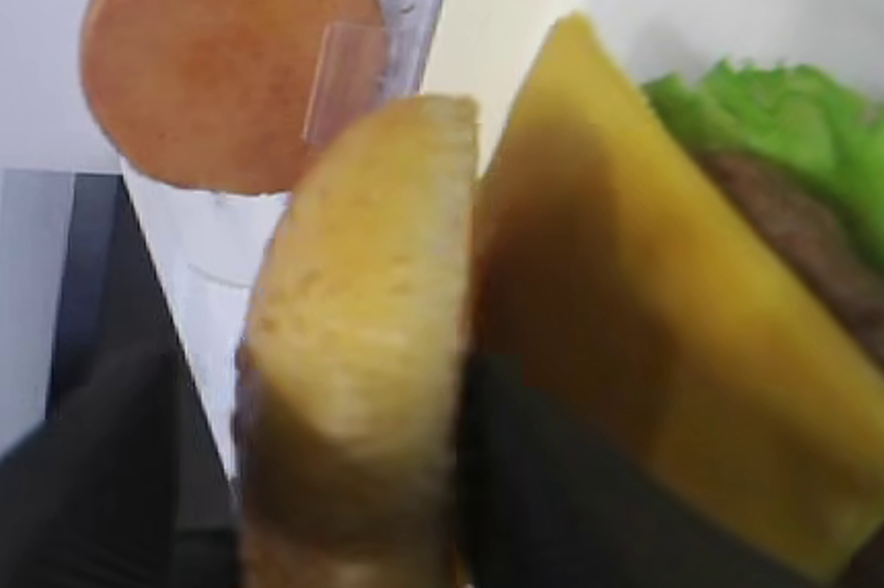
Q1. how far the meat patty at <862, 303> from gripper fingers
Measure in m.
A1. 0.063 metres.

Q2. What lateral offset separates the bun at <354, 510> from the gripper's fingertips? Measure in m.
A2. 0.003 metres right.

